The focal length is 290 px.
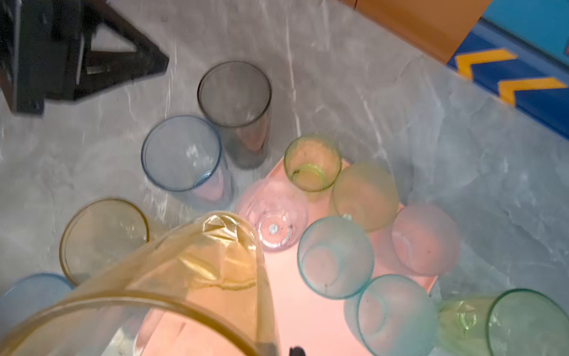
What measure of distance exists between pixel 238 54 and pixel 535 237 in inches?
21.50

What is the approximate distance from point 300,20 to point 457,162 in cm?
36.1

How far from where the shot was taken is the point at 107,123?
47.3 centimetres

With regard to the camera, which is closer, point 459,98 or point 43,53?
point 43,53

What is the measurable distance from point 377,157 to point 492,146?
7.51 inches

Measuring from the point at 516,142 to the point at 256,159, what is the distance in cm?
42.4

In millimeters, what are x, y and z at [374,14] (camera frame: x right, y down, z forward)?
(173, -289, 569)

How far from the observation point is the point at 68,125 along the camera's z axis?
47.2 cm

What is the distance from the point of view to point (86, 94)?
0.21m

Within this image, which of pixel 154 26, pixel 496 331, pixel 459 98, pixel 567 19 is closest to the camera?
pixel 496 331

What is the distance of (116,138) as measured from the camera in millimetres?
465

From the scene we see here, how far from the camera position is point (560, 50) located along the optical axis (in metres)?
0.42

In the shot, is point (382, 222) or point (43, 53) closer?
point (43, 53)

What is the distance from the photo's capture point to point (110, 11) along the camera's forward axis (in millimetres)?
201

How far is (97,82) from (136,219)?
0.411 ft

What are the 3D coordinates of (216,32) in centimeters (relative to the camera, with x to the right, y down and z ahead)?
(-12.2, -24.2, 53.9)

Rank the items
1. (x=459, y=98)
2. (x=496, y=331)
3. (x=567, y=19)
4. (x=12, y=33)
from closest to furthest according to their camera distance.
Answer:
(x=12, y=33) → (x=496, y=331) → (x=567, y=19) → (x=459, y=98)

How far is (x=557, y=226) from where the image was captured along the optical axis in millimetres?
421

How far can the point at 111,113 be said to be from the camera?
0.48 m

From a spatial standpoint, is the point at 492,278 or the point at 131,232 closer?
the point at 131,232

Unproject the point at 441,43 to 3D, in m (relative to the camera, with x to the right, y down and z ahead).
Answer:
(0.280, -0.221, 0.524)

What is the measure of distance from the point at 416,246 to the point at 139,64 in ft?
1.01

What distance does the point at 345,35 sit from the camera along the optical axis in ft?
1.77
